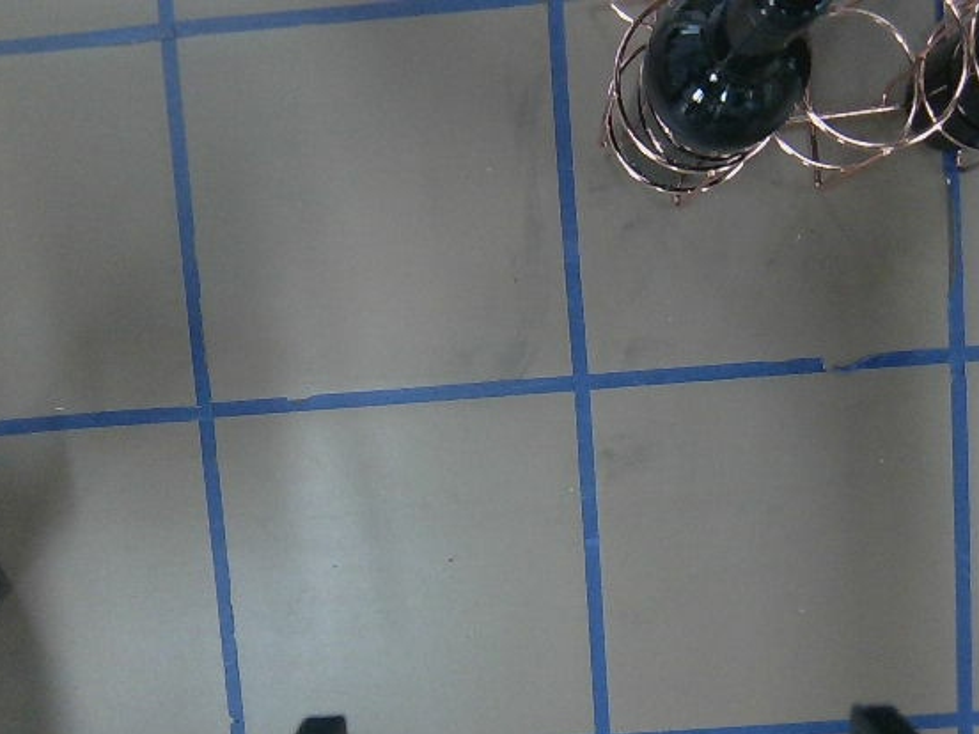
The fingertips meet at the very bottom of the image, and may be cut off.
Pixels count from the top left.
Does the bottle at (728, 62) lie left or right of the jaws? To bring the tool in line with the bottle at (728, 62), nudge it right.
wrist view, how much up or down to line the jaws with the bottle at (728, 62)? In the gripper's frame, the bottle at (728, 62)'s up/down displacement from the approach line is 187 mm up.
Please estimate how far the bottle at (728, 62) lies ahead of the gripper tips along its pointing axis. Only counting the approach direction, the bottle at (728, 62) is forward of the fingertip plane by 184 mm.
